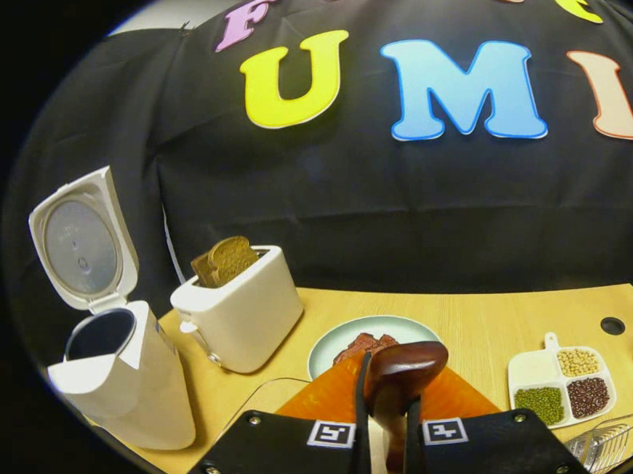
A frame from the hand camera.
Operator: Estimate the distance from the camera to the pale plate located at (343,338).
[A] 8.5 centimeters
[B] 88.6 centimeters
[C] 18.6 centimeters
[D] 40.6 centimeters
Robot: D
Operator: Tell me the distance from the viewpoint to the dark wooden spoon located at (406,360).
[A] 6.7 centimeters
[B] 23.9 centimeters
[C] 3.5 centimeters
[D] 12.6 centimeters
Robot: A
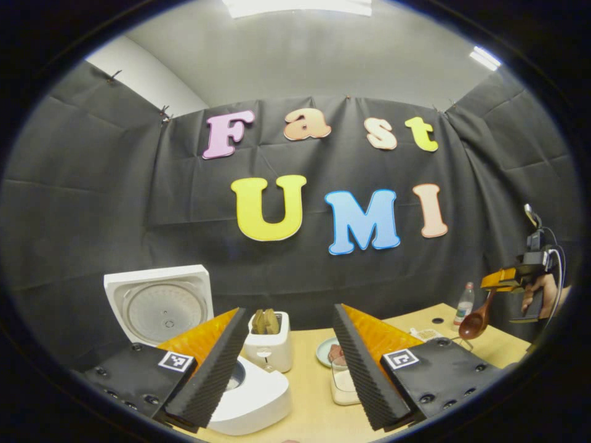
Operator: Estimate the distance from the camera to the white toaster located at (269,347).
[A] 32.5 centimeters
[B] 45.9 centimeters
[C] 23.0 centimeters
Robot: B
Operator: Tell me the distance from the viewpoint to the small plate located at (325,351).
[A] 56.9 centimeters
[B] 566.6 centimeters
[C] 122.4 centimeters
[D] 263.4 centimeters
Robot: A
